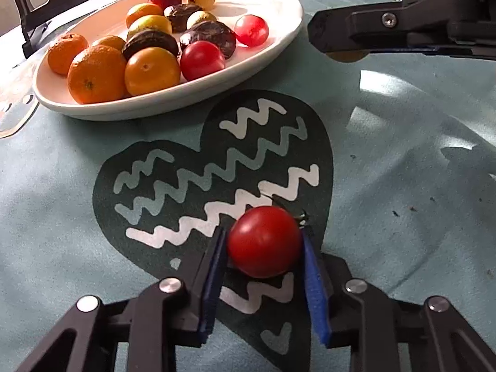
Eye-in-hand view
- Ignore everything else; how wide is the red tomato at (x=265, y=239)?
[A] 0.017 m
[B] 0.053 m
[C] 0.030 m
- [C]
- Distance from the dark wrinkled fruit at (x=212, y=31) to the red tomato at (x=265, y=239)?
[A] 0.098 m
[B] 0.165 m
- [B]
